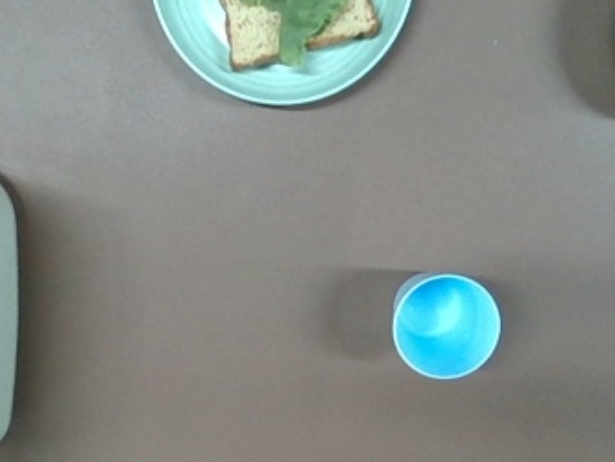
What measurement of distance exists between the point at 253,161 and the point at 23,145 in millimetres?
190

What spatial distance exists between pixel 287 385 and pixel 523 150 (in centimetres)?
27.3

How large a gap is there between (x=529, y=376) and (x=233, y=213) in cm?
28.4

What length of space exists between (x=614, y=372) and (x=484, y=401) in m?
0.11

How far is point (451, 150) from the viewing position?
588 millimetres

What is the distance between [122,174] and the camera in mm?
591

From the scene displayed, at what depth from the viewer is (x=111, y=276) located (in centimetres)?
59.8

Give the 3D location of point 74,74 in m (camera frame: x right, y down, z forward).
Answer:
(-0.187, -0.125, 0.584)

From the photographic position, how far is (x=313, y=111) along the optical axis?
0.59 meters

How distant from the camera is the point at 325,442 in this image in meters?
0.61

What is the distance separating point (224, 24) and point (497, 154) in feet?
0.78

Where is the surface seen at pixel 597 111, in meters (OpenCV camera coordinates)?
(0.228, -0.093, 0.584)

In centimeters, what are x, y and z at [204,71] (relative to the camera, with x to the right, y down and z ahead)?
(-8.0, -12.2, 56.4)

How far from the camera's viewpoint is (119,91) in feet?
1.92

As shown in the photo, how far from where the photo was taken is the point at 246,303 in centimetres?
60.0

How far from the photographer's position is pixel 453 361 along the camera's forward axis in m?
0.54

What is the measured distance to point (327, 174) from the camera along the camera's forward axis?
1.936 ft

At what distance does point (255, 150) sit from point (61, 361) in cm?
24.6
